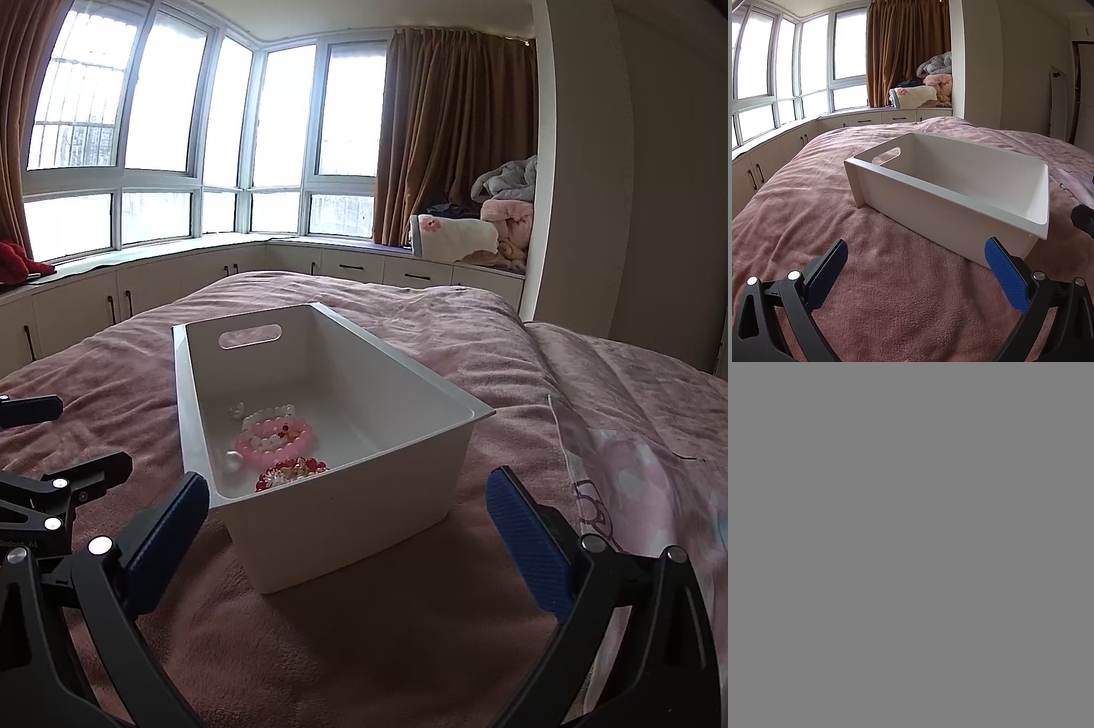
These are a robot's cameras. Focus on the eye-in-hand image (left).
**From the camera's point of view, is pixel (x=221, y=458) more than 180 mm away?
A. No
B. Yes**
B. Yes

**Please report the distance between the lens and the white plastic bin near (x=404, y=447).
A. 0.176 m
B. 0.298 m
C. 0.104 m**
A. 0.176 m

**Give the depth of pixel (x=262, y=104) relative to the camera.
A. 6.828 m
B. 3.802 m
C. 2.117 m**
C. 2.117 m

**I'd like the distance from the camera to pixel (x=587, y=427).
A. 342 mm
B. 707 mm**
A. 342 mm

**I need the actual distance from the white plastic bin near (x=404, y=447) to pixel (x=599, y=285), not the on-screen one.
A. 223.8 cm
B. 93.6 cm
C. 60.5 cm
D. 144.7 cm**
D. 144.7 cm

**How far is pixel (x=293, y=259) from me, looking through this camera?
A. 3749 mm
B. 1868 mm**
B. 1868 mm

